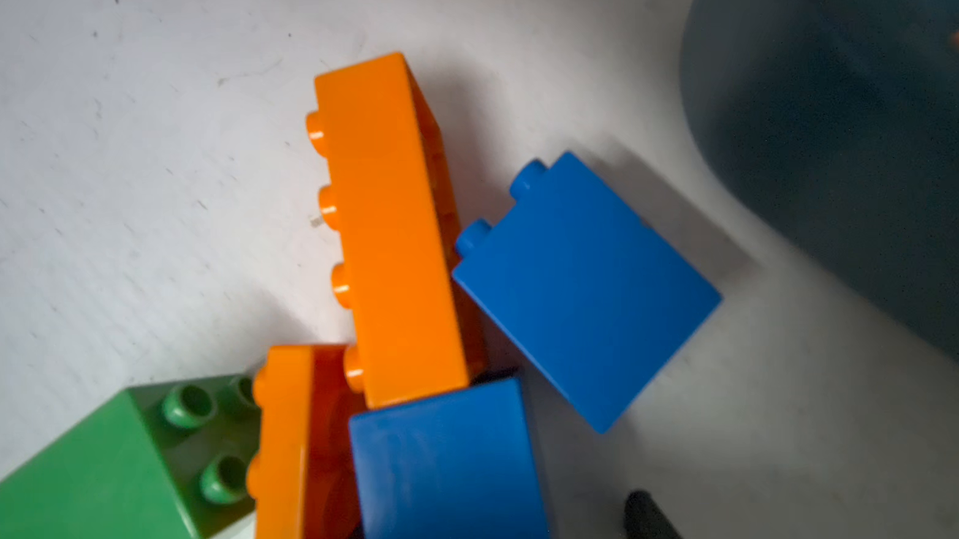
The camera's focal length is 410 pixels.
Input: is the orange brick at (390, 232) left of the jaws
Return a boolean.
Output: True
Input: Relative to the claw's center line in the wrist camera, how far up or down is the blue brick at (453, 505) in centimeters?
Output: 2.3 up
Input: How far away from the viewer does the blue brick at (453, 505) sit in centimeters? Digits only.
Output: 7.1
